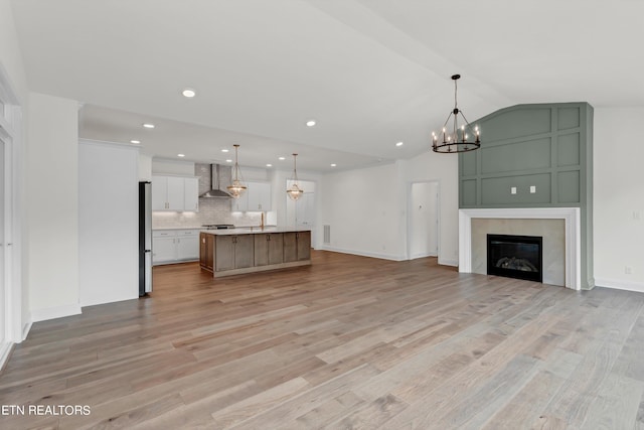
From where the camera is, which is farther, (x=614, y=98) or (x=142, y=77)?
(x=614, y=98)

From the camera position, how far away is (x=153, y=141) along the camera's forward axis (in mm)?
6168

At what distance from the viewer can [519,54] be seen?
368 cm

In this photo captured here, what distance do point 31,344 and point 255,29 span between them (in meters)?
3.87

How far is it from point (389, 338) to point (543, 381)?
1.26 m

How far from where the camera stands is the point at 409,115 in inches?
229

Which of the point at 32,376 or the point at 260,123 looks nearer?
the point at 32,376

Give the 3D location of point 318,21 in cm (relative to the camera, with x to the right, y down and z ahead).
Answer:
(-4, -206, 329)

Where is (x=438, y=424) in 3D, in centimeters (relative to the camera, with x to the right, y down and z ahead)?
(70, 126, 186)

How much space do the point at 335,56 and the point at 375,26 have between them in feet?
2.13

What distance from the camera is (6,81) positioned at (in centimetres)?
252

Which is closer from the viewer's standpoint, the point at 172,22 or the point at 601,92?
the point at 172,22

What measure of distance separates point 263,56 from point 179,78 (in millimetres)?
1077

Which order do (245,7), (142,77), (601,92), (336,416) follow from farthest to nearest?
(601,92) → (142,77) → (245,7) → (336,416)

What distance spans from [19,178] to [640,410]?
550 cm

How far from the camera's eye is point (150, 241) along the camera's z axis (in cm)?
496

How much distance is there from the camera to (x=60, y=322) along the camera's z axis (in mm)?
3615

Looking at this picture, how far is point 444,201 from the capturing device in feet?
25.3

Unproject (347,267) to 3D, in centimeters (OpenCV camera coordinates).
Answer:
(60, 123, 725)

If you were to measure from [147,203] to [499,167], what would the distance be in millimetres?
6385

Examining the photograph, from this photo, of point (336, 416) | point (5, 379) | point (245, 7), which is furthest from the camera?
point (245, 7)

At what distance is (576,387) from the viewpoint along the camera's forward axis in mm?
2275

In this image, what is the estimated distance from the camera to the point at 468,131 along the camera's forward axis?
650 centimetres
